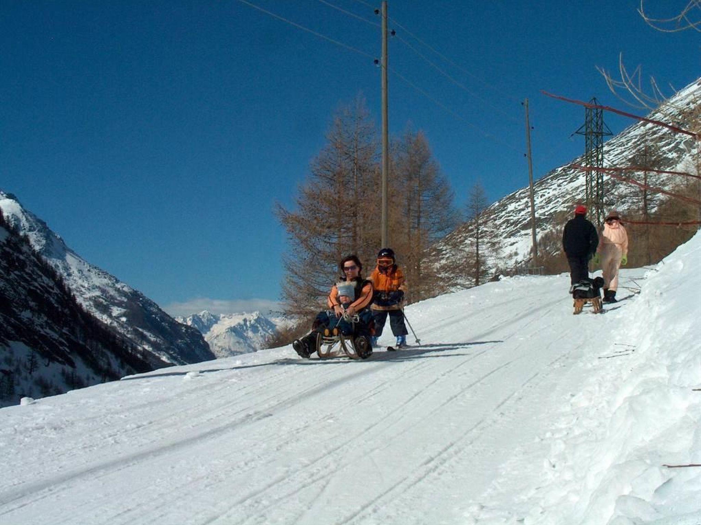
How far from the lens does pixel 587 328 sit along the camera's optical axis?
1035 centimetres

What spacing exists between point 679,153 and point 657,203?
7.60 meters

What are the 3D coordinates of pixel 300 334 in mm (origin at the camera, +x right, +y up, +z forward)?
(-2124, -3031, 26938)

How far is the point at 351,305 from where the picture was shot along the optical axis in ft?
32.5

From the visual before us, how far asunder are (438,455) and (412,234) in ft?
95.4

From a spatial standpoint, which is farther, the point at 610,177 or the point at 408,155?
the point at 408,155

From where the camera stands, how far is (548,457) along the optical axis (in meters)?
4.36

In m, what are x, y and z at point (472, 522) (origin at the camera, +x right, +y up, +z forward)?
(0.68, -1.46, 3.60)

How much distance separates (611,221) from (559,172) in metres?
9.22

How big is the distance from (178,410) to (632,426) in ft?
14.9

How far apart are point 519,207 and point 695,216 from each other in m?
28.4

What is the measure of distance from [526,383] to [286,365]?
12.0ft

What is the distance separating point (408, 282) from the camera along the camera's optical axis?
3241 cm

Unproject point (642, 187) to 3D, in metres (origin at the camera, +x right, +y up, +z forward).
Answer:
(1.35, 0.35, 2.96)

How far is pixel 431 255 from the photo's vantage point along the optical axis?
1315 inches

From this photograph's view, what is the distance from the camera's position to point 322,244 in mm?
28562

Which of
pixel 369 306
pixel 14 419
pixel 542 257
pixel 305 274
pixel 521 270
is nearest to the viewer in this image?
pixel 14 419

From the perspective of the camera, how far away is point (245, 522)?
12.2ft

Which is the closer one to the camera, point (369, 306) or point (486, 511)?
point (486, 511)

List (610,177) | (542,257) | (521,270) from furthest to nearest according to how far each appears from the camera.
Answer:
(542,257) → (521,270) → (610,177)

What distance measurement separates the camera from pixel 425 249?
1314 inches

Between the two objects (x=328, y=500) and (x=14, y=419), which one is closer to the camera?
(x=328, y=500)

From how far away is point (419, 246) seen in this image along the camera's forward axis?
32.5 metres
